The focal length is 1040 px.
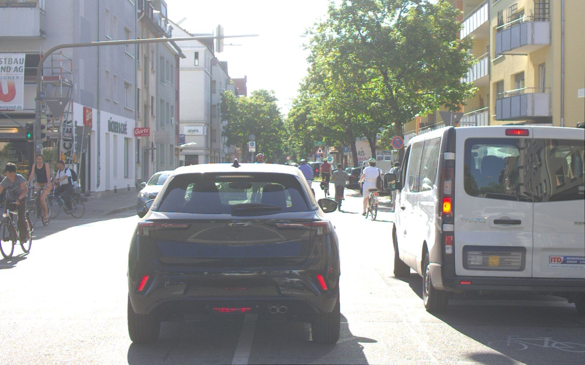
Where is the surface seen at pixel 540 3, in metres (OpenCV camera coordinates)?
(10.59, -7.39, 44.26)

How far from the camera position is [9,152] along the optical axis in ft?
146

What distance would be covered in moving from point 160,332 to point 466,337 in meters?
2.89

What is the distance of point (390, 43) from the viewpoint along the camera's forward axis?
46897 mm

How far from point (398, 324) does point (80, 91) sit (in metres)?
31.7

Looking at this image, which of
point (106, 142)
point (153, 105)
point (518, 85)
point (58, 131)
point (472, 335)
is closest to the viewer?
point (472, 335)

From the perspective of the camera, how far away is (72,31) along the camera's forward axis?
132 feet

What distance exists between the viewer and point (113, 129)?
46585 millimetres

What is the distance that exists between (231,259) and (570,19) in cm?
3465

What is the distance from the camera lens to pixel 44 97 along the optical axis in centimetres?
3896

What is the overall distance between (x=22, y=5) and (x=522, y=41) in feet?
64.4

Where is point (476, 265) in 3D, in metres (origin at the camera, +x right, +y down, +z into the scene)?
(1.75, 0.81, 9.86)

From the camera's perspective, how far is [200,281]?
319 inches

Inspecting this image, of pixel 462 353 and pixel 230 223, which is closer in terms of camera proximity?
pixel 230 223

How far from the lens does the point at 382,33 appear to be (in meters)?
47.1

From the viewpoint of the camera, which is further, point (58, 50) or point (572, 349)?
point (58, 50)

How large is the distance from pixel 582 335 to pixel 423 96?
4139 centimetres

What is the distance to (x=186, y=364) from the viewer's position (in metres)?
8.00

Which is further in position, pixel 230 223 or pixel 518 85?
pixel 518 85

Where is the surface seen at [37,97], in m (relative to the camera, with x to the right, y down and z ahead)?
(-9.43, -3.02, 38.91)

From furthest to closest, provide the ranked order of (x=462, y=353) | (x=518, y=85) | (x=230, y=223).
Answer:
(x=518, y=85)
(x=462, y=353)
(x=230, y=223)

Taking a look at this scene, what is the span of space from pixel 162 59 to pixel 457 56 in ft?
81.1

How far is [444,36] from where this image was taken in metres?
45.5
